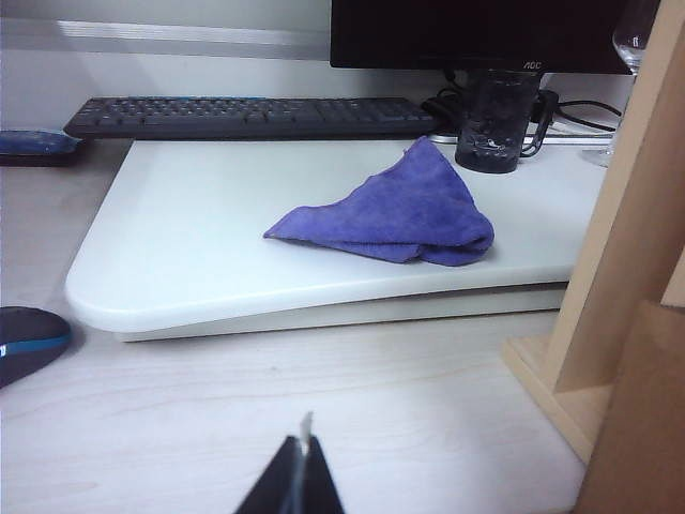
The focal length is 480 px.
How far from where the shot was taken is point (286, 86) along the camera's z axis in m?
0.706

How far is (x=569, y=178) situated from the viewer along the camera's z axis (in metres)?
0.542

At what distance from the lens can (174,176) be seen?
1.569 feet

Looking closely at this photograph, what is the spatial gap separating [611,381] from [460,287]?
114 millimetres

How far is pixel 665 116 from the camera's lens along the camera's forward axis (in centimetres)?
22.9

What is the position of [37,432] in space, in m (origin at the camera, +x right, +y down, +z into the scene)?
(-0.177, 0.098, 0.274)

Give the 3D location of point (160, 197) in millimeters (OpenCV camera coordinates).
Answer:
(-171, -54, 435)

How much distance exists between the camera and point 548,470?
0.920ft

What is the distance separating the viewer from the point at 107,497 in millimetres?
245

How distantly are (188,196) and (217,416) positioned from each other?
22.0cm

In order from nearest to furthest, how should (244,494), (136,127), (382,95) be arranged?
(244,494) → (136,127) → (382,95)

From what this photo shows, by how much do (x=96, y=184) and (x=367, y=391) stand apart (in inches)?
17.01

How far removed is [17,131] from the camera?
0.628 metres

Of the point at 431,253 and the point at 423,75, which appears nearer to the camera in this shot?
the point at 431,253

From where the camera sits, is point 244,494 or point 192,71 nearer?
point 244,494

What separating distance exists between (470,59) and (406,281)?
1.308ft

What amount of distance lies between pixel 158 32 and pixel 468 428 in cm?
62.1

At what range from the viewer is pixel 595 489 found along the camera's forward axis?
245 mm

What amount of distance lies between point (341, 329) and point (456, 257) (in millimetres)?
102

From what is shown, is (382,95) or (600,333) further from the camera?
(382,95)

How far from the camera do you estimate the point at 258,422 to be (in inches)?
11.56

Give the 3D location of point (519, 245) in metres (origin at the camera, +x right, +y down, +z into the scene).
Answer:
(0.137, -0.010, 0.397)

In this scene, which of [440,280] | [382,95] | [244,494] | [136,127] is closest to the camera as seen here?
[244,494]
